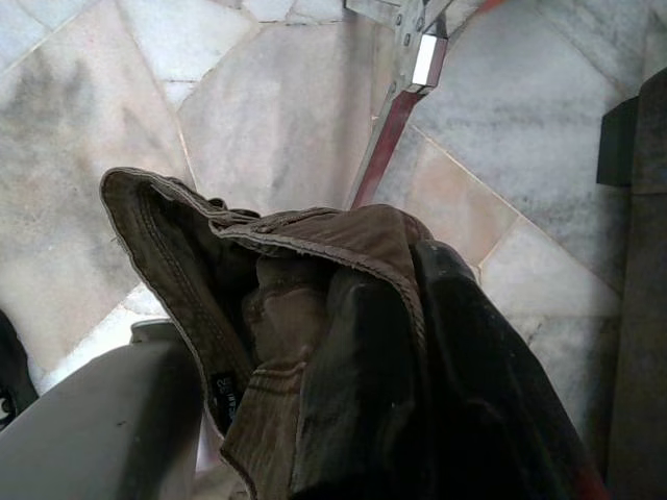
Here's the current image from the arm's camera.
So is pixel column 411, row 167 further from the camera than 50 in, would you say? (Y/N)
N

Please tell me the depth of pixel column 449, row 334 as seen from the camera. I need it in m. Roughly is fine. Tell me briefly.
Pixel column 449, row 334 is at a depth of 0.06 m.

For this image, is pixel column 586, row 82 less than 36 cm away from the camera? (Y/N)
N

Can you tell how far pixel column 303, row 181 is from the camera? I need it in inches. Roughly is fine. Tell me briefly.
Pixel column 303, row 181 has a depth from the camera of 24 in.

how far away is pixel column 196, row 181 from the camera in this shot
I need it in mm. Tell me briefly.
From the lens, pixel column 196, row 181 is about 593 mm away.

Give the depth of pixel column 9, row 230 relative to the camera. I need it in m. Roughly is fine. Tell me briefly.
The depth of pixel column 9, row 230 is 0.56 m.

